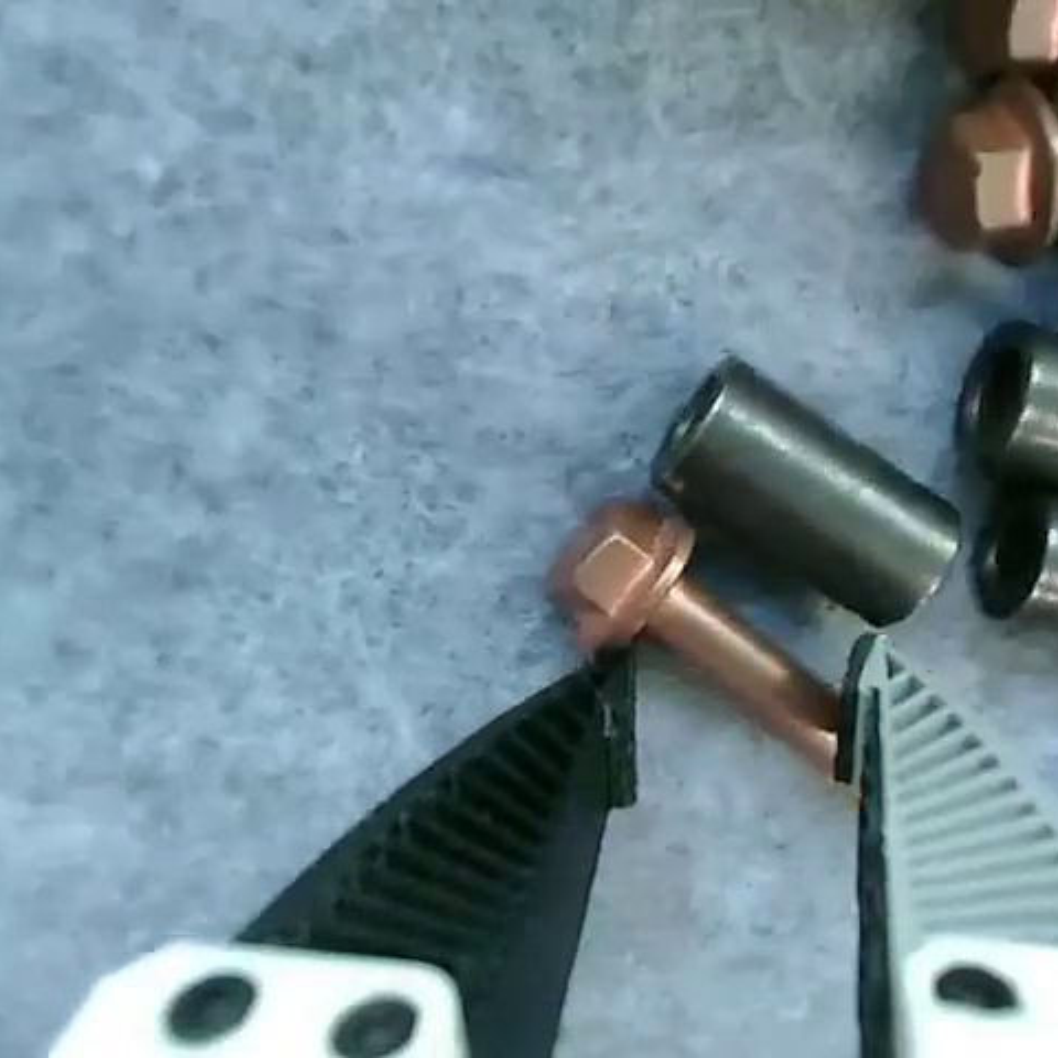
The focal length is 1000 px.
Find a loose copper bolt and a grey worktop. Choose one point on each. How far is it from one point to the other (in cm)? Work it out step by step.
Loose copper bolt: pixel (688, 622), depth ≈ 11.4 cm
Grey worktop: pixel (243, 333), depth ≈ 10.5 cm
Difference across the image ≈ 5.6 cm
Depth difference = 11.4 − 10.5 = 0.9 cm
Straight-line distance = √(difference across the image² + depth difference²) = √(5.6² + 0.9²) = 5.7 cm
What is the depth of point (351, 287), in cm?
10.6
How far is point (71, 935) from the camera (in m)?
0.120
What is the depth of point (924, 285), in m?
0.114
